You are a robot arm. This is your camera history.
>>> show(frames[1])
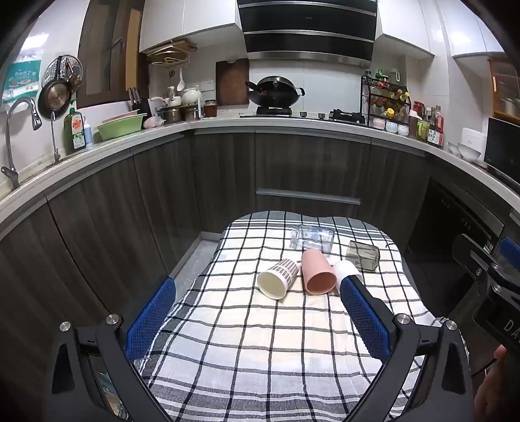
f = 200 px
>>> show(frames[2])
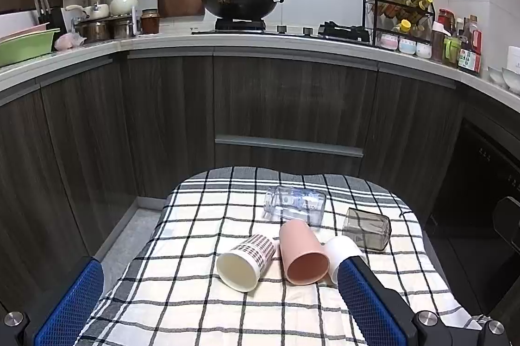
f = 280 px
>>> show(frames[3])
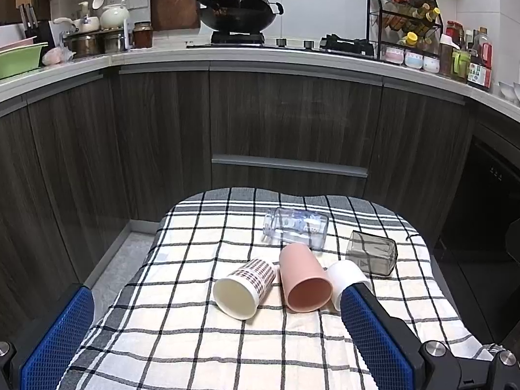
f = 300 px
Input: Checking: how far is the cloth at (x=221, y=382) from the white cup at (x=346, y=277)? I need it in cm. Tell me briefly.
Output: About 23.9 cm apart.
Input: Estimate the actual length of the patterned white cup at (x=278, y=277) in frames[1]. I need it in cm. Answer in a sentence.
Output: It's about 10.0 cm long.
